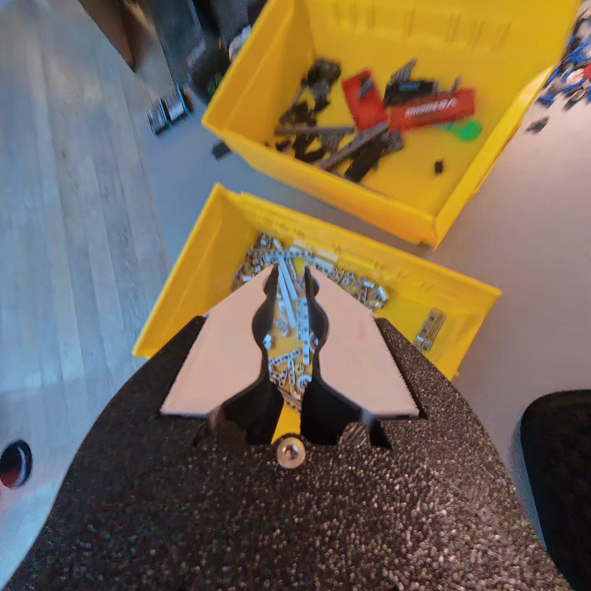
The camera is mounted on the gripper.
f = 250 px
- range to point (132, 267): 133.0 cm
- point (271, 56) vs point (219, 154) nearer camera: point (271, 56)
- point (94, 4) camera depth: 133.5 cm
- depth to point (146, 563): 3.8 cm
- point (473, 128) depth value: 28.0 cm
